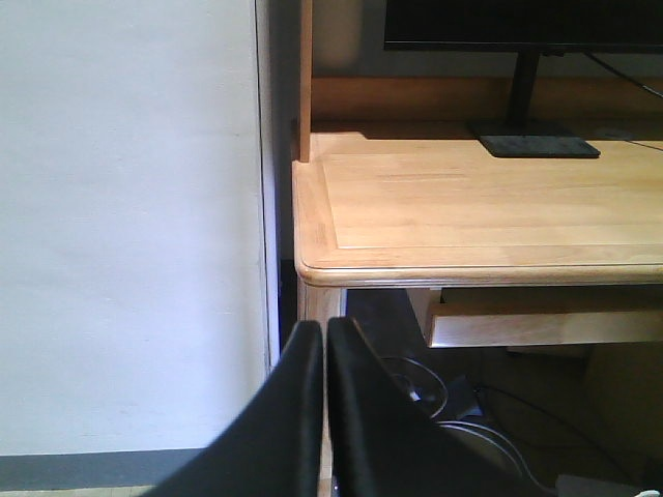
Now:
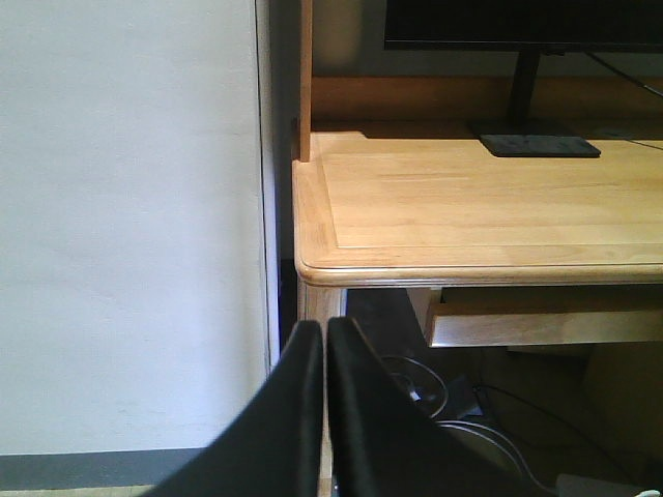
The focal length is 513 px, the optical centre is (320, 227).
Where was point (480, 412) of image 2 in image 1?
[479, 412]
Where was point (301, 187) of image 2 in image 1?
[301, 188]
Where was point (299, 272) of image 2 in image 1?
[299, 273]
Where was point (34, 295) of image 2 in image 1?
[34, 296]
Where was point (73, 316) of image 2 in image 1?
[73, 316]
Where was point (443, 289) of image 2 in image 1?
[443, 289]
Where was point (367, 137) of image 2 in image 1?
[367, 137]
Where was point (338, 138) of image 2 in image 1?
[338, 138]
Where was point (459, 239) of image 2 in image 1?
[459, 240]
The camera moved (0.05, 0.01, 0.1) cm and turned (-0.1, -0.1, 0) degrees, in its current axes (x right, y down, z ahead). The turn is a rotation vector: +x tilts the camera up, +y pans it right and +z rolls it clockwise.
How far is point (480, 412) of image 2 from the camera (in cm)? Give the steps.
Same point in image 1: (479, 412)
Lens distortion: small
Without the rotation = (479, 412) rotated by (0.1, 0.1, 0) degrees = (480, 411)
Shift in y = 411 - 412 = -1 px, too small to triangulate
Depth by eye ≈ 128.6 cm
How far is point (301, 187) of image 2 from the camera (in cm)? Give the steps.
Same point in image 1: (301, 188)
Lens distortion: small
Without the rotation = (301, 188) rotated by (0.1, 0.1, 0) degrees = (302, 187)
Shift in x = 302 - 301 = 1 px, too small to triangulate
Depth by eye ≈ 69.1 cm
